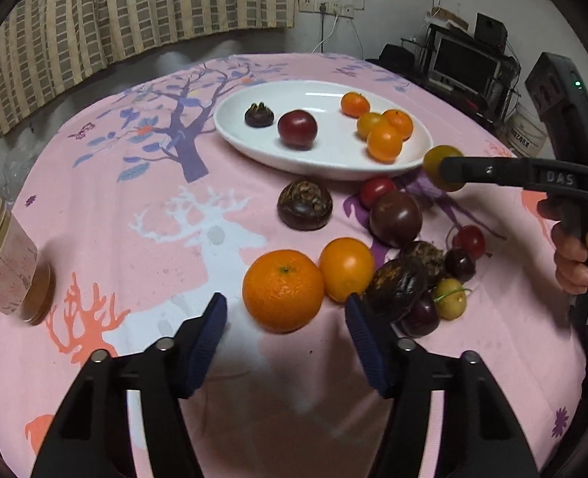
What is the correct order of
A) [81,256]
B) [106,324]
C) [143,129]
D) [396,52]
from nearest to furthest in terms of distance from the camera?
[106,324] → [81,256] → [143,129] → [396,52]

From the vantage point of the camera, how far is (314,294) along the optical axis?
0.120 m

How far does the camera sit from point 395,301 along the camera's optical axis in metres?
0.112

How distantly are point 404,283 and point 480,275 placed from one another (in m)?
0.110

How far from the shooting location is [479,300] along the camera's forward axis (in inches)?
5.52

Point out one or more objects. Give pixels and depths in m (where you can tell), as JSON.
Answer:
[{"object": "dark tomato", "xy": [395, 218], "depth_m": 0.153}, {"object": "tangerine", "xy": [283, 289], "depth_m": 0.114}, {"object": "beige-lidded jar", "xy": [9, 263]}, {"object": "orange tomato", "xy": [347, 268], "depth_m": 0.129}, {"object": "white oval plate", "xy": [327, 169], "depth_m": 0.176}]

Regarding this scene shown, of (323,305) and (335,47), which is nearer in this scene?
(323,305)

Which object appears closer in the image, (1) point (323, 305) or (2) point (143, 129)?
(1) point (323, 305)

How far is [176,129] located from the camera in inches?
10.66

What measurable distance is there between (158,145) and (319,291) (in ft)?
0.872

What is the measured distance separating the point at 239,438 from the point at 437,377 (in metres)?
0.101

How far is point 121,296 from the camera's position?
133mm

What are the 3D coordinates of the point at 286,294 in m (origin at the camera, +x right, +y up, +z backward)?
(-0.004, -0.027, -0.114)

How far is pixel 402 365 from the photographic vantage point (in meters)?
0.068

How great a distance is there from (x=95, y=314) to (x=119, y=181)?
154 millimetres

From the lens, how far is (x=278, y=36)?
2.710 feet

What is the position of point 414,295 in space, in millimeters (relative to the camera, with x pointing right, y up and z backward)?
(64, -30, -112)

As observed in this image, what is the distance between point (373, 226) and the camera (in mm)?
165
